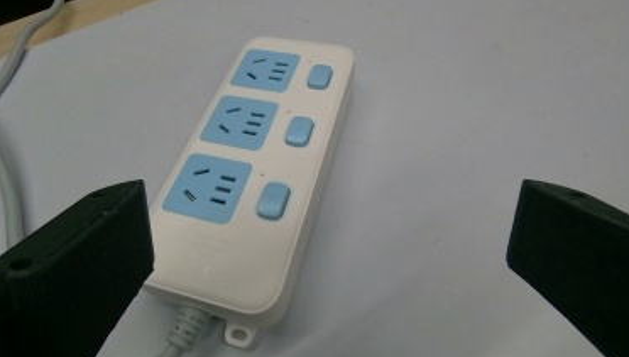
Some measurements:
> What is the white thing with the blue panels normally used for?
It is normally used to plug several electrical devices into one power source.
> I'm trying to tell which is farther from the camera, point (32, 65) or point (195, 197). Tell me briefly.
The more distant is point (32, 65).
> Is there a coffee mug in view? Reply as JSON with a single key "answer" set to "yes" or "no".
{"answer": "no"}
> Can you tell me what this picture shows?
A white power strip with three blue socket panels and three blue switches lies on a pale surface, between two dark gripper fingers.
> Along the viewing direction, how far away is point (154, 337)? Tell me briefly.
About 16.1 centimetres.
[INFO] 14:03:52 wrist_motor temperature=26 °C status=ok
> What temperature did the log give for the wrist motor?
The log gave a wrist motor temperature of 26 °C.
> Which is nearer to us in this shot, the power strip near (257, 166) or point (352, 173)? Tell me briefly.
Should be the power strip near (257, 166).
